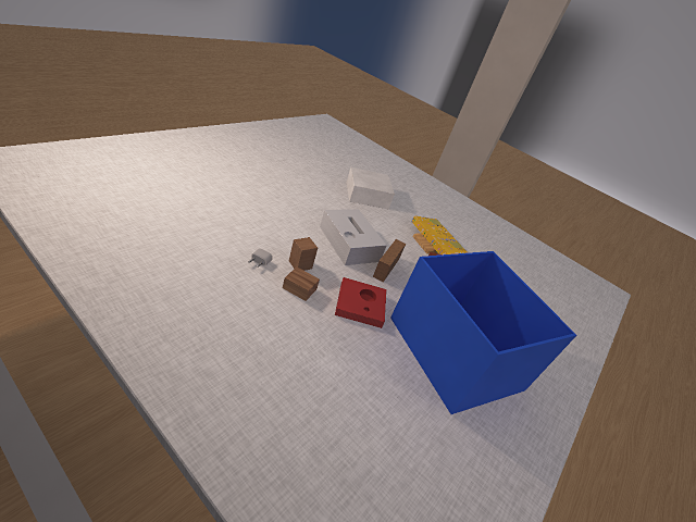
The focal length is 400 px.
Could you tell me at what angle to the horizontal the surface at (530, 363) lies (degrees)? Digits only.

90

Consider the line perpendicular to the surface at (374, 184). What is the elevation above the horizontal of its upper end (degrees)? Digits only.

89

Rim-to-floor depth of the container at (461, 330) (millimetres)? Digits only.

150

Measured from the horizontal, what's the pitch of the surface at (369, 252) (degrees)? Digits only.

89

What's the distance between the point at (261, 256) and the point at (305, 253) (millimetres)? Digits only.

85

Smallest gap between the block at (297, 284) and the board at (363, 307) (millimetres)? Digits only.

44

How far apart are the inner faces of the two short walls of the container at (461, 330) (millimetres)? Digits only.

200

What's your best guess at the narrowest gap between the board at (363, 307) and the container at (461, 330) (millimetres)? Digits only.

16

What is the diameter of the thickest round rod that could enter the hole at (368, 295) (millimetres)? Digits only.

35

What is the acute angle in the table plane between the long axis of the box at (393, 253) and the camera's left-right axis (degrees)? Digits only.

64

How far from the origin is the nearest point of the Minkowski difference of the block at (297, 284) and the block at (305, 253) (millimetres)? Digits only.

16

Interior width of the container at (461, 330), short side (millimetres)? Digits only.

167

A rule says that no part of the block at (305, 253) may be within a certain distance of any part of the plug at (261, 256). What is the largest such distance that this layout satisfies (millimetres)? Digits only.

36

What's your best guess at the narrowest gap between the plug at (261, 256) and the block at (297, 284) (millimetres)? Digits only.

56

